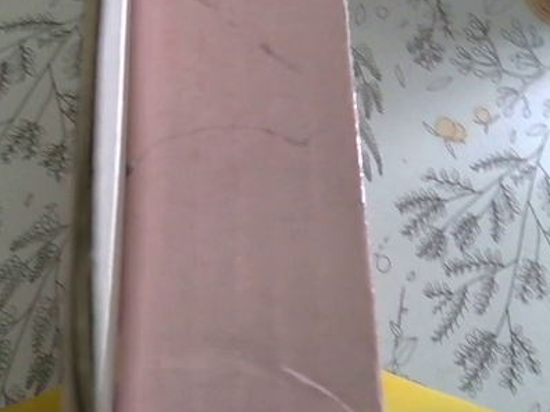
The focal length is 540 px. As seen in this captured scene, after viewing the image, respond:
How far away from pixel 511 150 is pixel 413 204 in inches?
2.23

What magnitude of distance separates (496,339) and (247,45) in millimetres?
185

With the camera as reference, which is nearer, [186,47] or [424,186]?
[186,47]

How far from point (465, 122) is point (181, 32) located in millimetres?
202

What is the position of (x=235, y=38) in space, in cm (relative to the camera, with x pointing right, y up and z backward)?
(-0.5, 2.0, -6.3)

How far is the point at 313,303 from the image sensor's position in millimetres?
55

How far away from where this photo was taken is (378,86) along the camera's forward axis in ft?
0.772

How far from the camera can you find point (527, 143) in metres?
0.245

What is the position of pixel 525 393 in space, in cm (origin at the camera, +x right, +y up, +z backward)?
(9.1, -6.8, -20.7)

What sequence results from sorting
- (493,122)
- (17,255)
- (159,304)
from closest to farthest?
(159,304) < (17,255) < (493,122)

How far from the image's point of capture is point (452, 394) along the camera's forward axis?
200 mm

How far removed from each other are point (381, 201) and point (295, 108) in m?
0.162

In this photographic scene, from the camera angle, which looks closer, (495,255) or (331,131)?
(331,131)

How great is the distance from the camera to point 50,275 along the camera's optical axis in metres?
0.177

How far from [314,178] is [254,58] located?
0.016m

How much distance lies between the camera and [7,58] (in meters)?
0.197

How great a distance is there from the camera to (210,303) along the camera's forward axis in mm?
53

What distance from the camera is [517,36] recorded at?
26.5cm

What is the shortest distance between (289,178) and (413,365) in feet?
0.528

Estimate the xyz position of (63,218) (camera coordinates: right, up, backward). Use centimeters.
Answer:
(-7.4, -0.4, -18.4)

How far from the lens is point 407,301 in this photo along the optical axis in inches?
8.15

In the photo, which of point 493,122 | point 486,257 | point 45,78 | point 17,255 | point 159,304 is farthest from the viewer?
point 493,122
